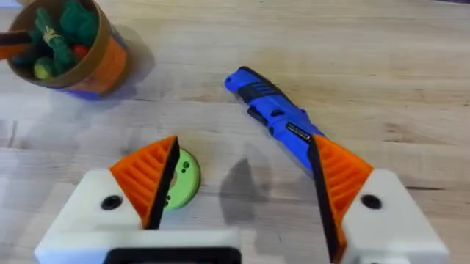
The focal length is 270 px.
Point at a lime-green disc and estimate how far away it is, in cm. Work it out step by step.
Pixel: (185, 185)
Opposite edges: (178, 207), (192, 156)
Span in pixels = √((192 − 178)² + (207 − 156)²) = 53 px
Physical span ≈ 6.9 cm
Depth = focal length × physical span / span in pixels = 270 × 6.9 / 53 = 35.2 cm
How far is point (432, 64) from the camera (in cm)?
37.8
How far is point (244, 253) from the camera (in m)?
0.348
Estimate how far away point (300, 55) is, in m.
0.406
